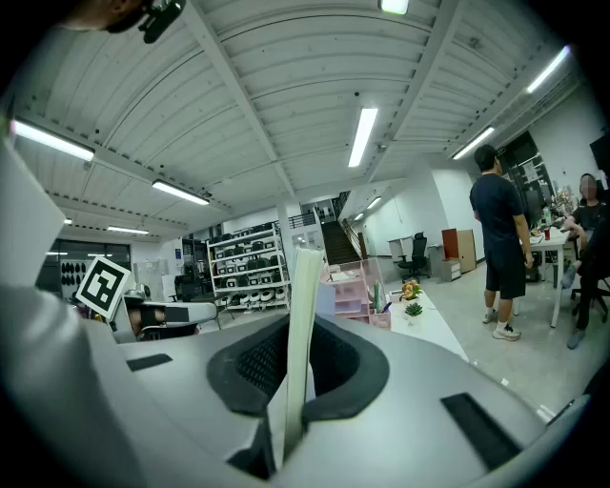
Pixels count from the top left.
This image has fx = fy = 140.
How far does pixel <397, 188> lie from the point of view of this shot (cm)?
Depth: 383.6 cm.
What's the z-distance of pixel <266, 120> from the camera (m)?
I'd say 1.502 m.
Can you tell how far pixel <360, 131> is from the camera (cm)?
About 144.8 cm from the camera.
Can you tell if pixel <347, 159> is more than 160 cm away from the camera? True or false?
true
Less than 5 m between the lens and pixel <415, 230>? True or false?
true
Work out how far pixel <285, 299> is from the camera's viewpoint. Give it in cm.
That's 308.8 cm.
